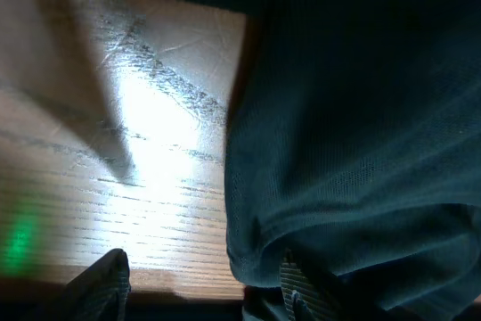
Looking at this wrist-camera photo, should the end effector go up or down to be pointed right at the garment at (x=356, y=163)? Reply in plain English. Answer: Up, toward the garment at (x=356, y=163).
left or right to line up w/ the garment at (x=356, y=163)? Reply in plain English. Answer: Looks like right.
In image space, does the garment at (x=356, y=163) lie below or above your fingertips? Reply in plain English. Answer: The garment at (x=356, y=163) appears above the fingertips in the photo.
